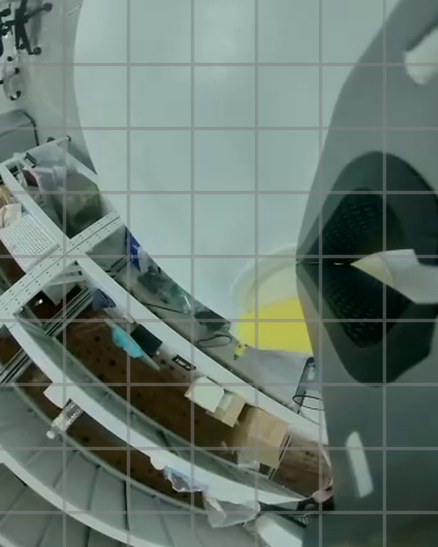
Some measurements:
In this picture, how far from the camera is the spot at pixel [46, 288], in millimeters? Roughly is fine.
About 848 mm from the camera.
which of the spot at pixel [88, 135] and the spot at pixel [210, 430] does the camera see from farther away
The spot at pixel [210, 430].
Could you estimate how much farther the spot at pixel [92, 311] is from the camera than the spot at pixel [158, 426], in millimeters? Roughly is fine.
Roughly 199 mm farther from the camera.
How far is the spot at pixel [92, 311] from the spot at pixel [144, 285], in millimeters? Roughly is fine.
Estimated: 439 mm.
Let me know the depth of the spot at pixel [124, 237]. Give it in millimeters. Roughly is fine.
It's roughly 1216 mm from the lens.
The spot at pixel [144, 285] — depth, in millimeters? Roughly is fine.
Around 1273 mm.
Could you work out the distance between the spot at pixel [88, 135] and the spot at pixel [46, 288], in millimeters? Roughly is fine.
It comes to 1103 mm.
